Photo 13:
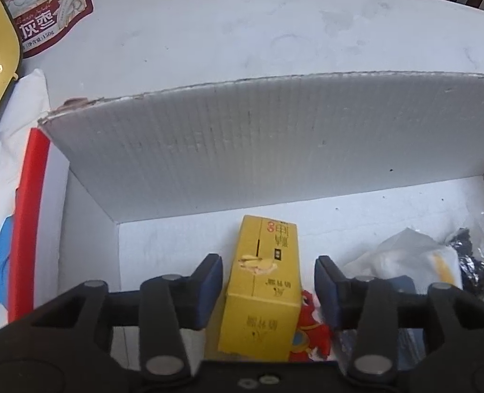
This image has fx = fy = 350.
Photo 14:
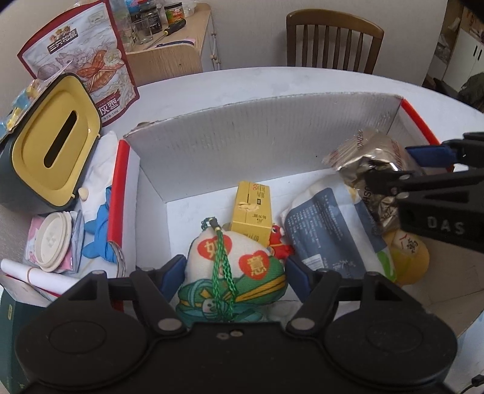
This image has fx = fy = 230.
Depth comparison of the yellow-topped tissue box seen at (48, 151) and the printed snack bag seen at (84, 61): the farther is the printed snack bag.
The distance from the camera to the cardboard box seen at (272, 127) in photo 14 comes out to 191 mm.
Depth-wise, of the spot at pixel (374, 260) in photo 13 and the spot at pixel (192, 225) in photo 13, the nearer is the spot at pixel (374, 260) in photo 13.
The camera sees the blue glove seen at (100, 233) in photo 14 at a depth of 206 mm.
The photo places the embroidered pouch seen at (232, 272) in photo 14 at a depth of 130 mm.
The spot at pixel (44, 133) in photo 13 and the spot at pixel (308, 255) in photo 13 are 161 mm apart.
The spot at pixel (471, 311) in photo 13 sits 75 mm from the camera.
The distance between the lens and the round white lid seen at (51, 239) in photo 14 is 214 mm.
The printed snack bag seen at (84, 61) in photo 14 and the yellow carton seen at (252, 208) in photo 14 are 346 mm apart.
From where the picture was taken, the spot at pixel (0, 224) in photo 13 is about 224 mm away.
